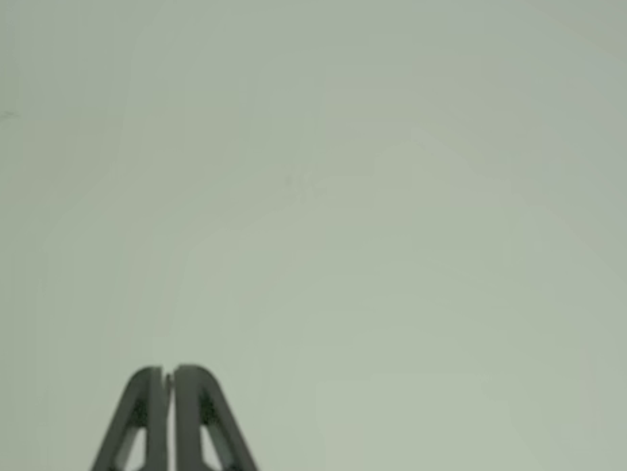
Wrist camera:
**How far away from the viewer does point column 480, row 98 sit? Give it in mm. Digits only.**
600

**What depth does the camera see point column 419, row 402 at? Give it in mm. Digits only.**
712

**Depth estimate for point column 539, row 219, please. Give it in mm. Digits only.**
653

**I need to know if point column 307, row 278 is closer than 300 mm to the camera.**
no

**How far into the scene is point column 188, row 31, counting from the camera? Give it in mm. Digits only.**
532

**Can you tell me whether point column 31, row 367 or point column 604, row 324 is closer to the camera?**
point column 31, row 367

**Compute the norm of the vector from point column 539, row 219 to point column 31, row 367. Give it in mm. Digits only.**
493

**How far apart, point to point, are point column 604, row 324 and point column 188, row 31? Give it in mm. Digits only.**
478

